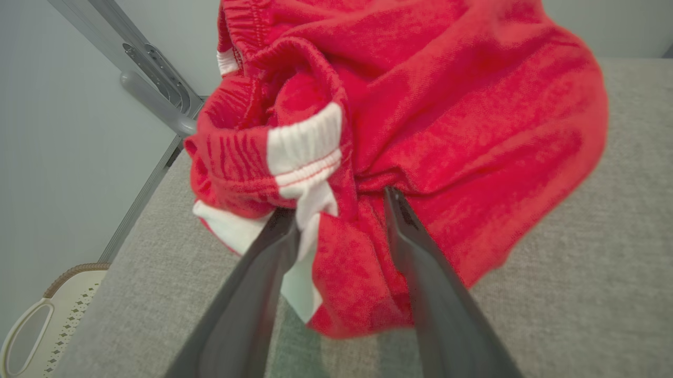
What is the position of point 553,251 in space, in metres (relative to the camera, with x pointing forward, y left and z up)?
(0.087, -0.077, -0.026)

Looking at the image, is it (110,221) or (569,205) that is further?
(110,221)

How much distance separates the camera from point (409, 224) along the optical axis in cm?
8.6

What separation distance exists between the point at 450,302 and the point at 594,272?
0.198 ft

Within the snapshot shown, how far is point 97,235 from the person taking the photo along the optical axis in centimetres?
49.0

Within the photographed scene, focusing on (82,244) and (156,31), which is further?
(156,31)

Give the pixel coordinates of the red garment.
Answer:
(447, 104)

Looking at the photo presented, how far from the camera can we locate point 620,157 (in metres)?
0.100

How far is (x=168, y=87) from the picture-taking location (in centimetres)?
63.6

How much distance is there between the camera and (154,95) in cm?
56.4

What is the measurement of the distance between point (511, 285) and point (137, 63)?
738 millimetres

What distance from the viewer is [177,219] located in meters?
0.147

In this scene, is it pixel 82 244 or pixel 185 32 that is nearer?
pixel 82 244

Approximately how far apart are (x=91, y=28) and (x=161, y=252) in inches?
22.54

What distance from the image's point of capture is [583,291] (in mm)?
79

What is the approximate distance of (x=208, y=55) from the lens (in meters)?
0.583

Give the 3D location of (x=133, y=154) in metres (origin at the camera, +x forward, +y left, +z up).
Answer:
(0.547, 0.445, 0.055)

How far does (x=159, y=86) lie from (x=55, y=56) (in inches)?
8.41
